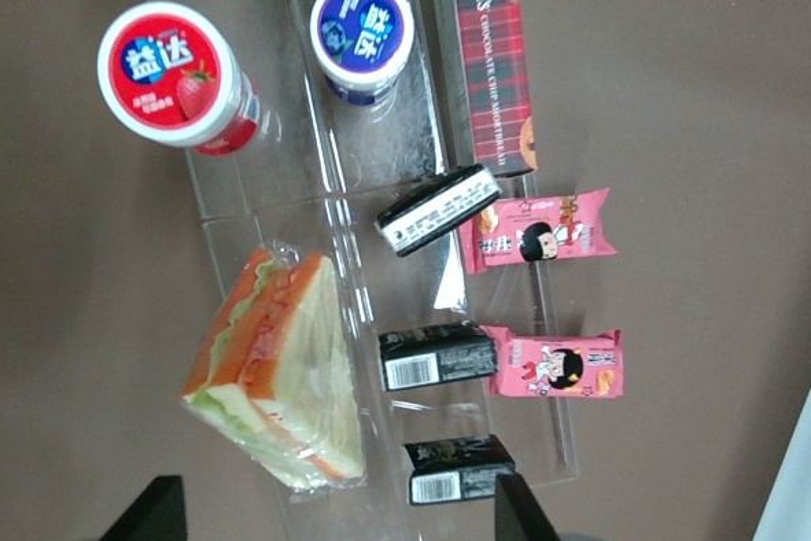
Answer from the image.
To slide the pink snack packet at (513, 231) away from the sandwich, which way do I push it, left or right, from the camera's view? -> right
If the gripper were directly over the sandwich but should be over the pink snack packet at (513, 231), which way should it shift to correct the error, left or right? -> right
